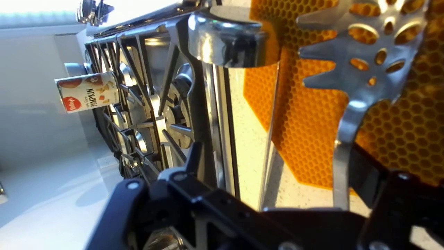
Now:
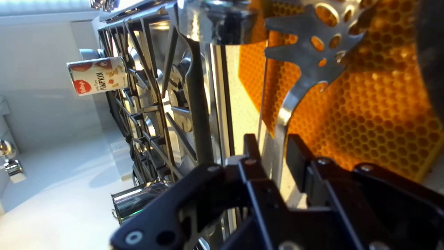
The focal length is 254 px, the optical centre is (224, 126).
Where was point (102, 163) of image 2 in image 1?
[89, 179]
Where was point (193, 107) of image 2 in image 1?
[195, 126]
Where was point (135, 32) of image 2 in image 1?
[128, 47]
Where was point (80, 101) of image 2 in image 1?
[64, 116]
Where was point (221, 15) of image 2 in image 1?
[232, 37]
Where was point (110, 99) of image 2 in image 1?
[97, 114]
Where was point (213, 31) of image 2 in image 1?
[226, 54]
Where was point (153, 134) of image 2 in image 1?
[144, 149]
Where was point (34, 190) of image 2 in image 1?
[16, 211]
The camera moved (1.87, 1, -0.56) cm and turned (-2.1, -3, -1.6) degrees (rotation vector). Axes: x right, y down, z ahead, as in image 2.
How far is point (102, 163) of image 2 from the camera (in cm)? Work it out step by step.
In image 1: (89, 179)
Lens distortion: small
Without the rotation = (89, 179) rotated by (2.1, 3, 1.6) degrees = (105, 165)
Disparity in x = 105 - 102 = 3 px, too small to triangulate
Depth ≈ 115.6 cm
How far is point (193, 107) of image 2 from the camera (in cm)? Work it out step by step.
In image 1: (195, 126)
Lens distortion: small
Without the rotation = (195, 126) rotated by (2.1, 3, 1.6) degrees = (209, 116)
Disparity in x = 209 - 193 = 16 px
Pixels from centre = 209 - 224 = -15 px
Depth = (focal length · move right - pixels from centre · move ahead) / disparity = (254 · 1.87 - (-15) · (-0.56)) / 16 = (474.98 - 8.4) / 16 = 466.58 / 16 = 29.2 cm
